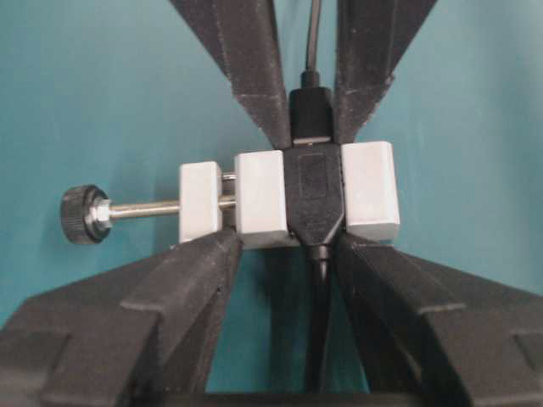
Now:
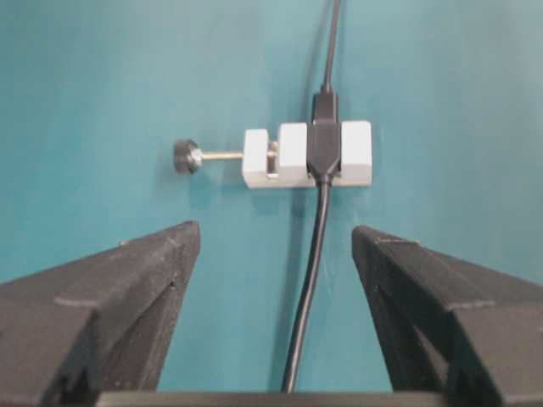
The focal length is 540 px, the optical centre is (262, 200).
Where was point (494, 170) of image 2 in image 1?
out of view
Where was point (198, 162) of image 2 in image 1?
[106, 223]
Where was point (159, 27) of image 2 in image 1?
out of view
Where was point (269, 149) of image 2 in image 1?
[222, 194]
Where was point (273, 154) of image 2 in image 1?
[230, 203]
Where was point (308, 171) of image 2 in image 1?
[290, 232]
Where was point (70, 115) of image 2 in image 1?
out of view
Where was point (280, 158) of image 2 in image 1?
[241, 216]
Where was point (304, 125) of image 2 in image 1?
[278, 153]
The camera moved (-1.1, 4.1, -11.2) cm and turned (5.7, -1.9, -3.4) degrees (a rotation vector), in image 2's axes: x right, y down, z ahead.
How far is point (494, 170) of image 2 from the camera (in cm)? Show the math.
Match in image 1: out of view, so can't triangulate
Depth by eye ≈ 27.3 cm
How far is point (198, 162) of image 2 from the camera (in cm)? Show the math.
Match in image 1: (106, 223)
Lens distortion: small
Corrected for the turn = (106, 223) rotated by (-5.7, 1.9, 3.4) degrees = (121, 268)
Shift in y = 268 − 162 = 106 px
Pixels from centre = 268 − 200 = 68 px
Depth = (focal length × move down − pixels from centre × move ahead) ÷ shift = (540 × 4.1 − 68 × (-11.2)) ÷ 106 = (2214 − (-761.6)) ÷ 106 = 2975.6 ÷ 106 = 28.1 cm
